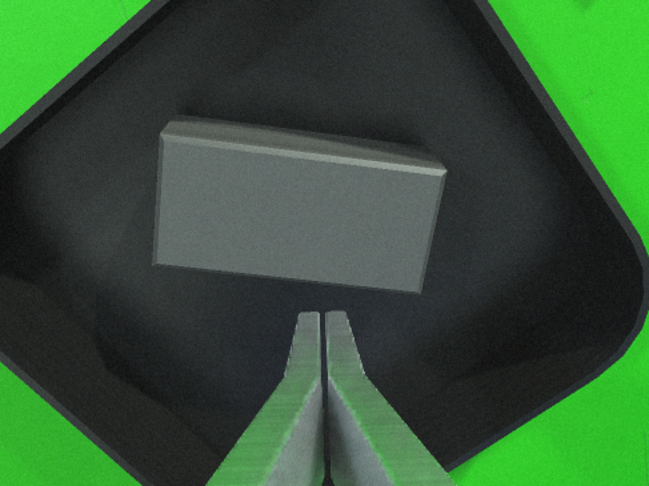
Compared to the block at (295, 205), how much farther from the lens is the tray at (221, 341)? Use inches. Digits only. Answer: 1.9
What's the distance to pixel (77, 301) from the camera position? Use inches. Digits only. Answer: 8.8
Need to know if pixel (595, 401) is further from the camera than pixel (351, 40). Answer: Yes
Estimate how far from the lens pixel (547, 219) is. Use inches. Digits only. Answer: 8.8
